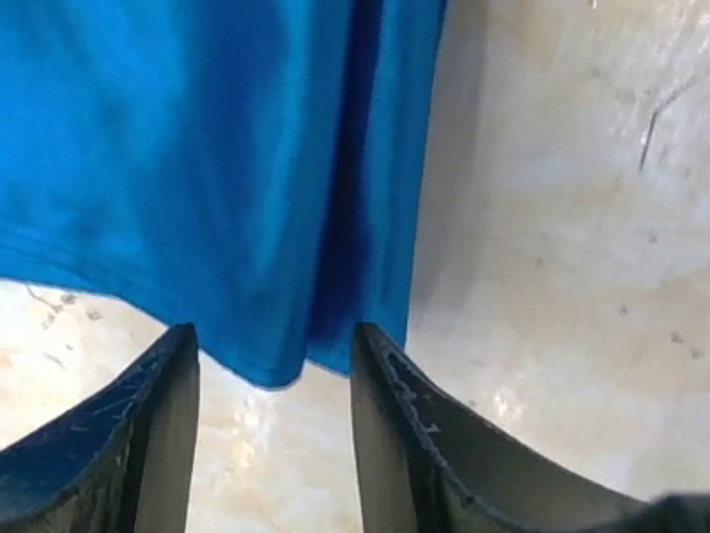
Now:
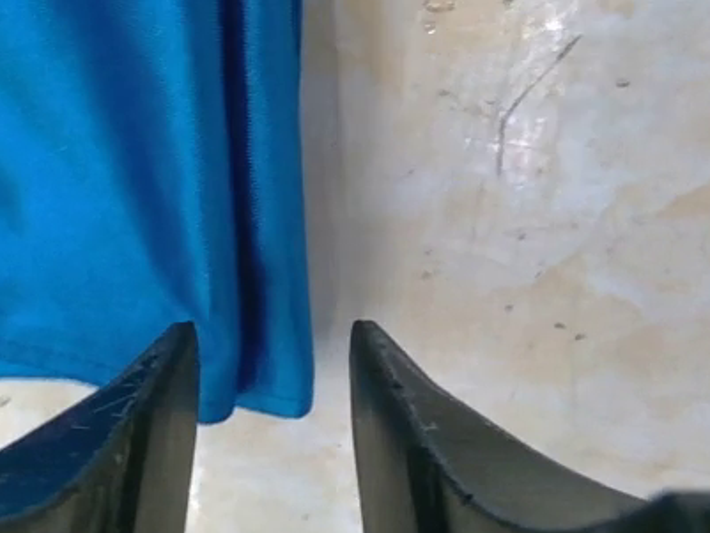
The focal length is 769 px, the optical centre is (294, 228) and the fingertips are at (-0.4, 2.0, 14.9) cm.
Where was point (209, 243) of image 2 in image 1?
[292, 213]
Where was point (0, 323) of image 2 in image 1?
[90, 244]
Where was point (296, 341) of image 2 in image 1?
[384, 309]
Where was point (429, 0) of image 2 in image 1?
out of view
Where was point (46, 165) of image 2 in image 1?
[158, 96]
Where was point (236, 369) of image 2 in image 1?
[306, 334]
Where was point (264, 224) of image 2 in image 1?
[370, 189]
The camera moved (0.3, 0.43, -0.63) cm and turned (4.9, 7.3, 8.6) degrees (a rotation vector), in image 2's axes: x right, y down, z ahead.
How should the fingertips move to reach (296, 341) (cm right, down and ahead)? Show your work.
In image 1: (384, 309)
Lens distortion: small
Without the rotation = (384, 309) rotated by (-4.9, -7.3, -8.6) degrees = (302, 368)
Disparity in y = 368 - 341 = 27 px
Pixels from centre = 368 - 228 = 140 px
Depth = (focal length * move down - pixels from centre * move ahead) / disparity = (769 * 0.43 - 140 * (-0.63)) / 27 = (330.67 - (-88.2)) / 27 = 418.87 / 27 = 15.5 cm
Right of the camera = (x - centre x) * depth / focal length = (296 - 294) * 15.5 / 769 = 0.0 cm
Down from the camera = (y - centre y) * depth / focal length = (341 - 228) * 15.5 / 769 = 2.3 cm
From the fingertips = (right, down, depth) - fingertips = (0.0, 2.3, 15.5) - (-0.4, 2.0, 14.9) = (0.4, 0.3, 0.6) cm
Between the fingers? yes
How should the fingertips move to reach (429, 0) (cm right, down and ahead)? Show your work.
In image 1: out of view, so can't triangulate
Estimated depth ≈ 14.5 cm
Right of the camera = (x - centre x) * depth / focal length = (429 - 294) * 14.5 / 769 = 2.5 cm
Down from the camera = (y - centre y) * depth / focal length = (0 - 228) * 14.5 / 769 = -4.3 cm
From the fingertips = (right, down, depth) - fingertips = (2.5, -4.3, 14.5) - (-0.4, 2.0, 14.9) = (2.9, -6.3, -0.4) cm
Between the fingers? no
